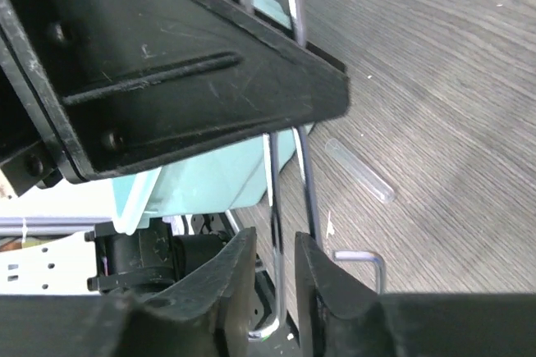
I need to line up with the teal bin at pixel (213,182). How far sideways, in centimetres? left by 5.6 centimetres
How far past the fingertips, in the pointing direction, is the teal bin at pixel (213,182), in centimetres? 12.6 centimetres
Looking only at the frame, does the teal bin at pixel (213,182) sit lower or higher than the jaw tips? higher
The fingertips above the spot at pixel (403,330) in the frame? yes
